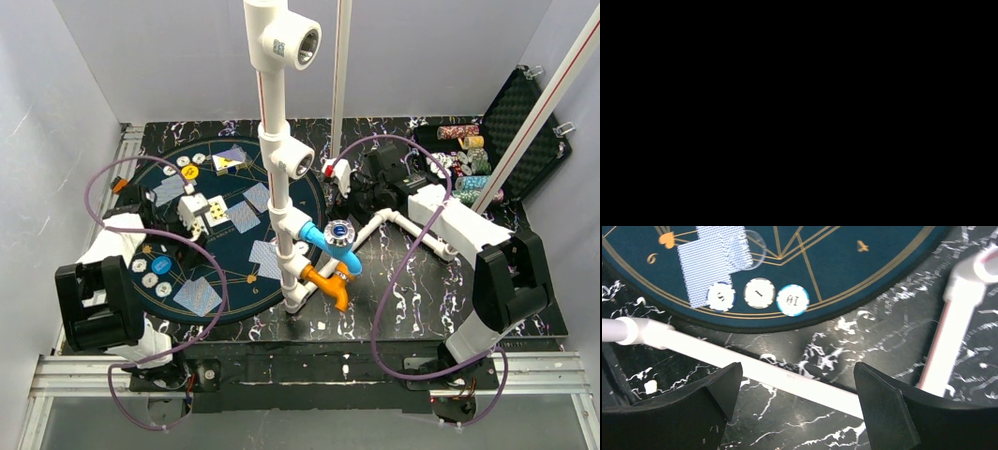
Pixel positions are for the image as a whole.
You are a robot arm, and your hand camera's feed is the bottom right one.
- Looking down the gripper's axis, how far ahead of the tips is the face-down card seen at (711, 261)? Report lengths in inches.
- 6.8 inches
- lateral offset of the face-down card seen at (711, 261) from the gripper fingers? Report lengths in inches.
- 4.5 inches to the left
